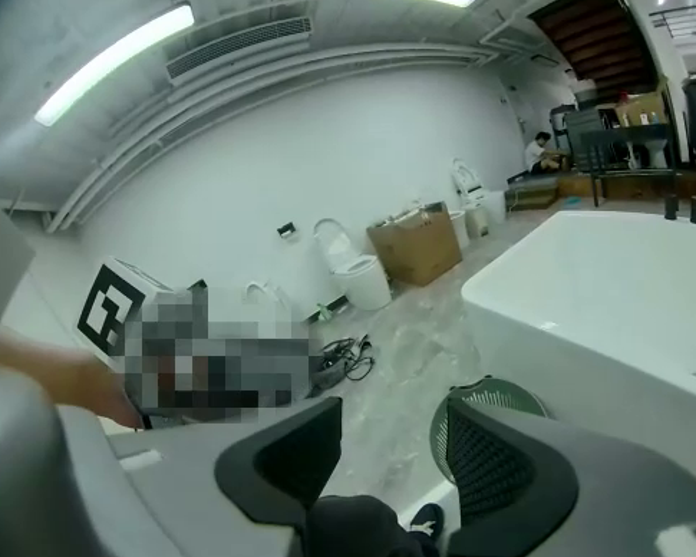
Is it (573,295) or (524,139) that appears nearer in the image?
(573,295)

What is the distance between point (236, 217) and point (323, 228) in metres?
0.865

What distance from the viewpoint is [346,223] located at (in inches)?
91.82

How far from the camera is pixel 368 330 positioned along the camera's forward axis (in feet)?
5.602

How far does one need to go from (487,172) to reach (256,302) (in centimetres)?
350.2

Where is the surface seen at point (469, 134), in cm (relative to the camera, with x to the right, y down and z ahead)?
(167.0, -215.6, 253.7)

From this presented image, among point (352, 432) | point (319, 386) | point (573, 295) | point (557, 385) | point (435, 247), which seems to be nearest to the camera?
point (557, 385)

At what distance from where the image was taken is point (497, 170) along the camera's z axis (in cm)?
274.8

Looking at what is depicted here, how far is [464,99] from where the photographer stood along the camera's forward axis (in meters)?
2.432

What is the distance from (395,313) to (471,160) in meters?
2.578

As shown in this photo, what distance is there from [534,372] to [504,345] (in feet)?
0.331

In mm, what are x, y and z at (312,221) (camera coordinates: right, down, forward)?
(-375, -580, 2244)

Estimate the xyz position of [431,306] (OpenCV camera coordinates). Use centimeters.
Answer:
(62.4, 21.0, 154.5)

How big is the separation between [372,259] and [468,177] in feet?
6.217

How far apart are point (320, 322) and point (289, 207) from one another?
48.11 inches

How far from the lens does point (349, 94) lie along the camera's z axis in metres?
2.102

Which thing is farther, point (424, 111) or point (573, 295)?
point (424, 111)

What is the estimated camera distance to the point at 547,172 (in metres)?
2.312

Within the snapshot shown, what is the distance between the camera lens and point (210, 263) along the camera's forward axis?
2.051 m

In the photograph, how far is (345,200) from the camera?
7.510 ft

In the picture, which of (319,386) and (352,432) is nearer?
(352,432)

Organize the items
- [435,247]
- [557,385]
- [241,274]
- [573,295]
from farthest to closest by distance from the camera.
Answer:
[241,274]
[435,247]
[573,295]
[557,385]

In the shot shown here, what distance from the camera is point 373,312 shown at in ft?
6.363
